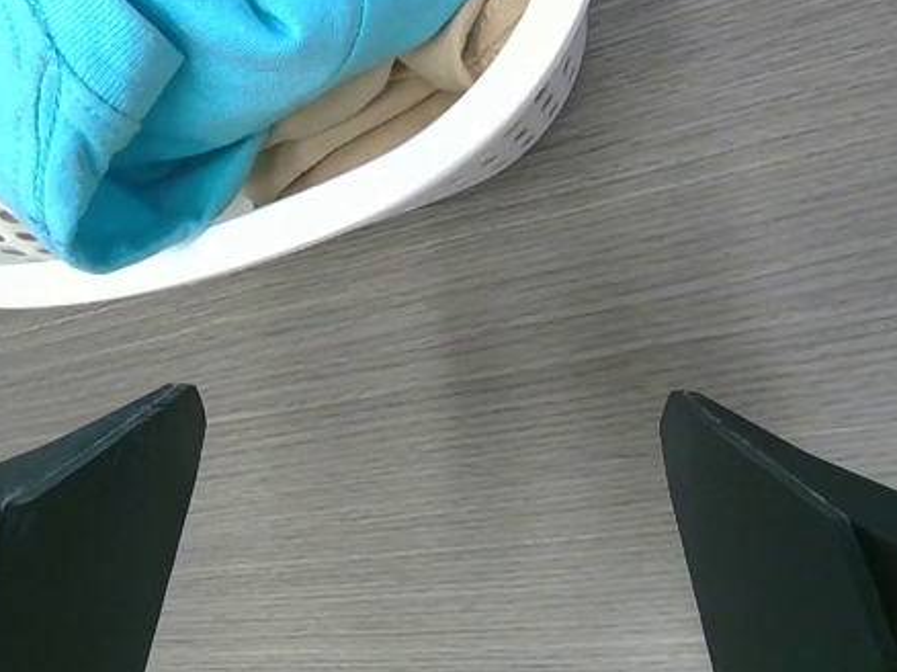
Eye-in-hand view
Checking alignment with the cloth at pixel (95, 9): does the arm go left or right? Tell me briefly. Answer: Pretty sure it's left.
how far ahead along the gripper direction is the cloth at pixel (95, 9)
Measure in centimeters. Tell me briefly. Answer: Roughly 5.1cm.
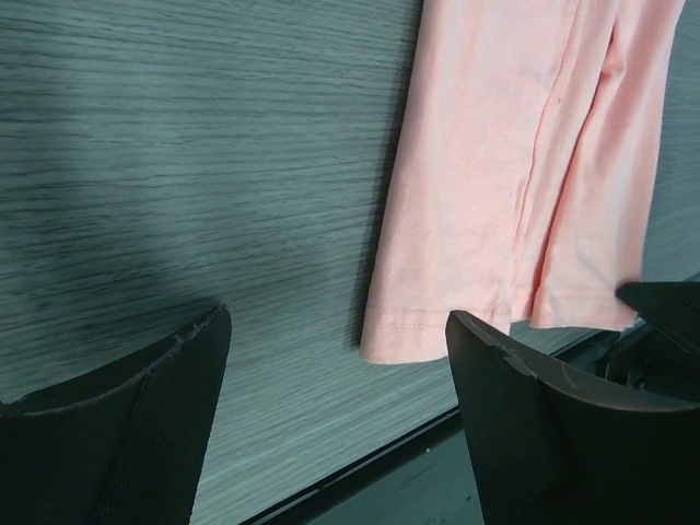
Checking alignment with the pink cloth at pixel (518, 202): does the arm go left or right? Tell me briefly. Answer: Pretty sure it's right.
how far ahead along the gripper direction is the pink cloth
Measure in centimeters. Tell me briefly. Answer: Roughly 9.9cm.
